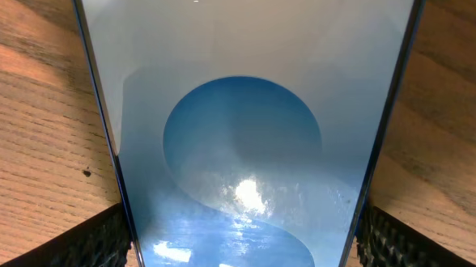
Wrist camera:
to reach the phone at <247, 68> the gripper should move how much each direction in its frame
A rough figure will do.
0 cm right, then 6 cm up, then 1 cm back
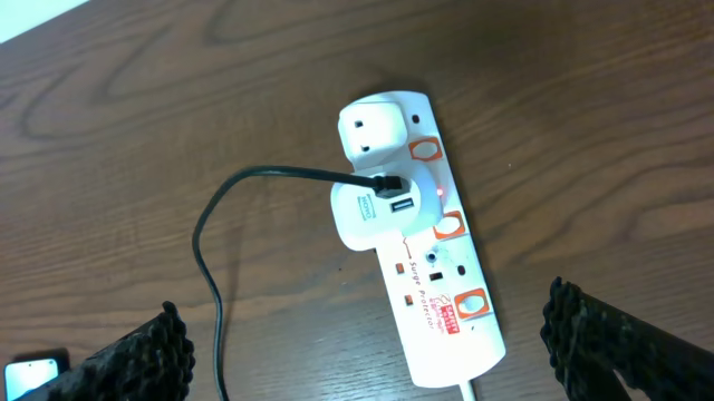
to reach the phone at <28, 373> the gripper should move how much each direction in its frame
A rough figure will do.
32 cm left, then 23 cm down, then 18 cm forward
